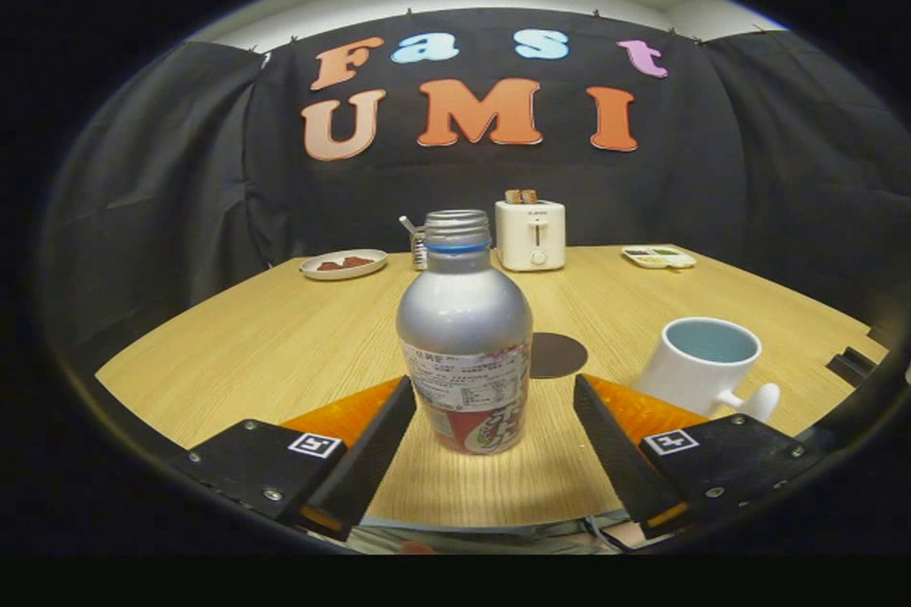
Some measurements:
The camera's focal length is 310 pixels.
Q1. To put the cup dead centre, is aiming the camera a bit more to the right the correct fix?
A1. yes

Q2. If this scene were split into depth-ordered layers for compositing, would the layer for the toaster sit below the layer for the bottle at [465, 337]?
A2. yes

Q3. With two side-by-side cameras at this spot, which would have the smaller pixel offset between views: the cup or the toaster?
A3. the toaster

Q4. If the photo were rotated 90 degrees clockwise, which would be further left: the cup or the toaster?
A4. the cup

Q5. If the toaster slid steadily rightward across the picture while the cup stayed put, would their side-to-side gap shrink at first?
A5. yes

Q6. Does the tray at [659, 254] come after or before the image centre in a left-to-right scan?
A6. after

